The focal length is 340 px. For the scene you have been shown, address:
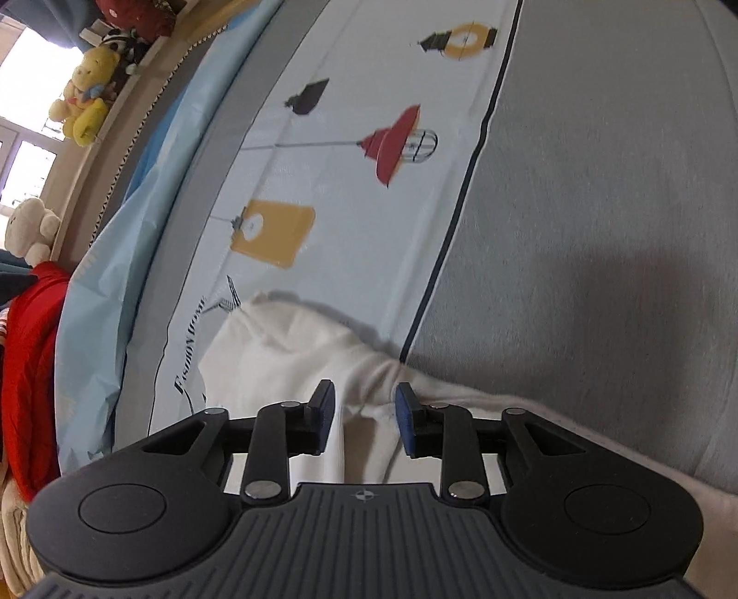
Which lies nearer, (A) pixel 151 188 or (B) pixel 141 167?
(A) pixel 151 188

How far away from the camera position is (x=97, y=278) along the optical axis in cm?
45.0

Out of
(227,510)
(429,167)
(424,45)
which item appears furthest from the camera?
(424,45)

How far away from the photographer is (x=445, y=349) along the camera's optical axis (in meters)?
0.197

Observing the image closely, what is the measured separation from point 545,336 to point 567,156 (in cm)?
11.3

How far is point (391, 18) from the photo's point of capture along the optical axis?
287mm

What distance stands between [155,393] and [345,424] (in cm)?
35.0

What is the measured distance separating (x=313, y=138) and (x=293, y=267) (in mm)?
134

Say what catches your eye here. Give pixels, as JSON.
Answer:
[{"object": "cream plush toy", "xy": [32, 226]}, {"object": "yellow plush toy", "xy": [87, 101]}]

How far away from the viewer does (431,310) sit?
0.207 meters

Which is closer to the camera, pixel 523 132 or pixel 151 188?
pixel 523 132

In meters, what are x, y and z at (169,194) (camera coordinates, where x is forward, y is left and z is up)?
(0.471, 0.318, 0.187)

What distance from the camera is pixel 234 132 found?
41.0 centimetres

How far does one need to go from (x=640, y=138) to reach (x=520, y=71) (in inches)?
4.19

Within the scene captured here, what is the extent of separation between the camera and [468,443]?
7.5 centimetres

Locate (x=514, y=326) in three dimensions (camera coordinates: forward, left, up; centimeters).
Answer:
(17.7, -8.0, -0.9)

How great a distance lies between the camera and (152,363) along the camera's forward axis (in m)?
0.415

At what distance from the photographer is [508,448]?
0.263ft
